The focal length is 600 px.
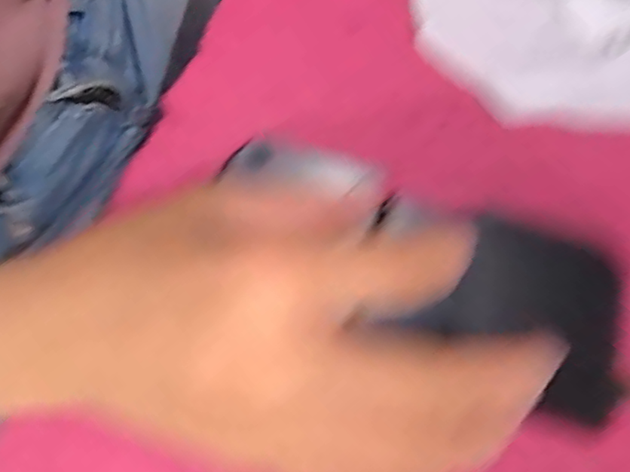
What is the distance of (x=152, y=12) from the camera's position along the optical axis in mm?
446

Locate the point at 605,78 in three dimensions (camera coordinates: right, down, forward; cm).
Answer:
(11.8, -6.7, 27.0)

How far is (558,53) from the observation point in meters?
0.271

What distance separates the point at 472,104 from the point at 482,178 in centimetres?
3.2

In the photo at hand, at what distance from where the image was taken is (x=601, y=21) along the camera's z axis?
0.276 metres

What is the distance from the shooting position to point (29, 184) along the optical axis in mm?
354

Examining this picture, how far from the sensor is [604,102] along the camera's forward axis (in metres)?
0.270

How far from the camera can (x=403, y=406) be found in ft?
0.537

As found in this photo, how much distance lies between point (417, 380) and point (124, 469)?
0.137 m

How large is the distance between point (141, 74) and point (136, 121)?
0.121 ft

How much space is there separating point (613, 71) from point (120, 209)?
0.700 ft

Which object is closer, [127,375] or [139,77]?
[127,375]

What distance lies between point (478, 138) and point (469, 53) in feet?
0.122

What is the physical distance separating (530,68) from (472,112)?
2.9 centimetres

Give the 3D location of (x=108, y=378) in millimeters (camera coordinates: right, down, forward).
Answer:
(-59, 40, 164)

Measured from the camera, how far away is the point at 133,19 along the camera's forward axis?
1.438ft

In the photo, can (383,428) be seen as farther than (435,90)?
No

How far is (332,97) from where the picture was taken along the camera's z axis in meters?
0.254

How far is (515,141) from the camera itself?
0.270m

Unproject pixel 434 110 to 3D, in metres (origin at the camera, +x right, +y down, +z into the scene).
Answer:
(0.049, -0.055, 0.266)

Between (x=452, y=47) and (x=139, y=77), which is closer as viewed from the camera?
(x=452, y=47)

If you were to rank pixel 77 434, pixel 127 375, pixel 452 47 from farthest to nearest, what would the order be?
pixel 452 47 → pixel 77 434 → pixel 127 375

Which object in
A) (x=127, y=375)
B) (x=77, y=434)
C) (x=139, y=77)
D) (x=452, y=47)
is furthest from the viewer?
(x=139, y=77)
